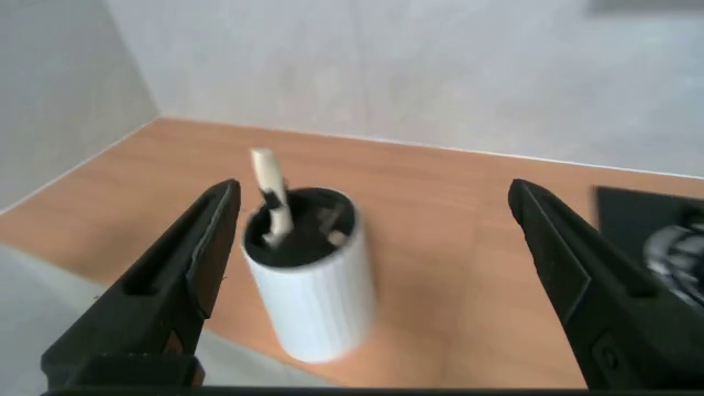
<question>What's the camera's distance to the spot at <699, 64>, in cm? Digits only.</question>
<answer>60.3</answer>
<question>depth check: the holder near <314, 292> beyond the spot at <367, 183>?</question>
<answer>No.</answer>
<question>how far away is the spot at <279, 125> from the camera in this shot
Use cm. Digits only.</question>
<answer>105.5</answer>
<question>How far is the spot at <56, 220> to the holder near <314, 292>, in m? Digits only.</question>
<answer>0.870</answer>
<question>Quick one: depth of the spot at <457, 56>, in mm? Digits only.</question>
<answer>740</answer>
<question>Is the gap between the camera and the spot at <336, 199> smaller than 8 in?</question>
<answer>No.</answer>
